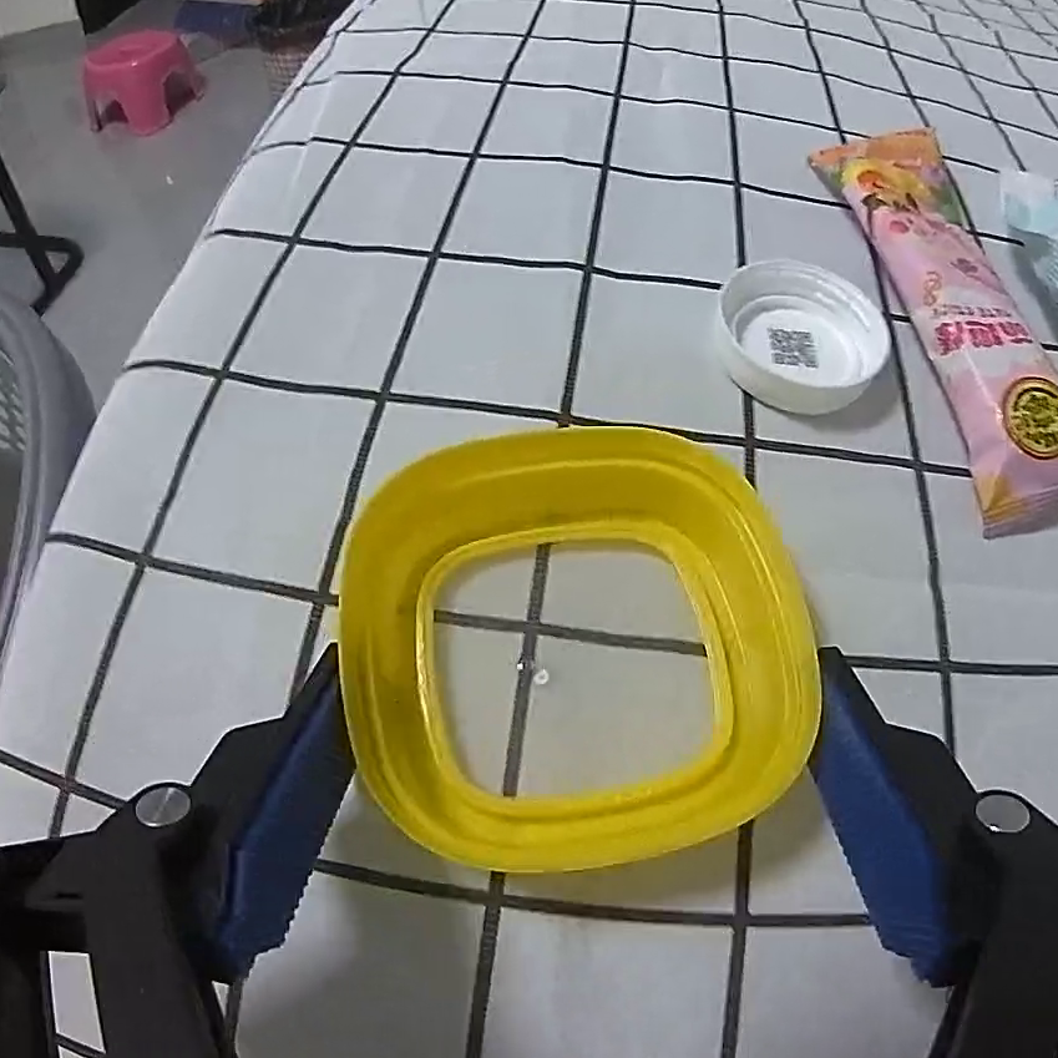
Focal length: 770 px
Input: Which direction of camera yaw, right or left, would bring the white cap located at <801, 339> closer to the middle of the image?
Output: right
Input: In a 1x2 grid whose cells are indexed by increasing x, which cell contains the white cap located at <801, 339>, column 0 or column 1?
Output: column 1
